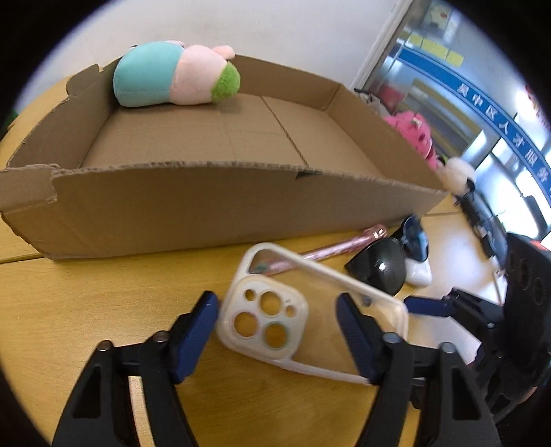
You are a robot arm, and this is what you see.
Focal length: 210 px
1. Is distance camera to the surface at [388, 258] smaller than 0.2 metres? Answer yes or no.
yes
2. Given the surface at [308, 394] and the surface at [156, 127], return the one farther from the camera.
the surface at [156, 127]
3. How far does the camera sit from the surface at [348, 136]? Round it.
roughly 0.36 metres
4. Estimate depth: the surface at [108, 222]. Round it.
roughly 0.08 metres
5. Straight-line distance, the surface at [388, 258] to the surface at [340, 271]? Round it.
roughly 0.04 metres
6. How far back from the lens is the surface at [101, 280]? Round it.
roughly 0.10 metres
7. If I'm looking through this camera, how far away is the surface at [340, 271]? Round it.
roughly 0.17 metres
